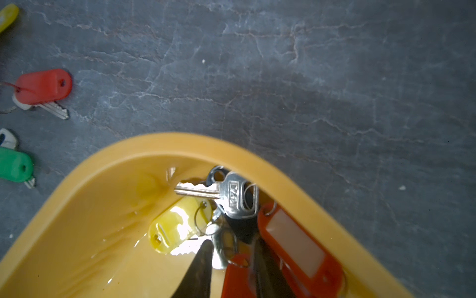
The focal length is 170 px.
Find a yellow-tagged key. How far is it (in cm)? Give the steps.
Pixel: (172, 228)
Edge pixels: (170, 208), (189, 238)
Apparent span = sqrt((189 - 170)^2 + (238 - 208)^2) = 36 px
True span: about 2.1 cm
Depth = focal length * true span / apparent span = 170 * 2.1 / 36 = 9.9 cm
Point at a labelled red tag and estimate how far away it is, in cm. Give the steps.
Pixel: (47, 86)
Edge pixels: (41, 71), (45, 102)
Apparent span = sqrt((45 - 41)^2 + (102 - 71)^2) = 31 px
True span: about 2.3 cm
Depth = focal length * true span / apparent span = 170 * 2.3 / 31 = 12.6 cm
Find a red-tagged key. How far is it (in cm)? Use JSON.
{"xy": [313, 269], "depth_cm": 8.5}
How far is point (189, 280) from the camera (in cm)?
6.5
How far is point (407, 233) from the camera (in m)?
0.093
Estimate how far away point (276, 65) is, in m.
0.104
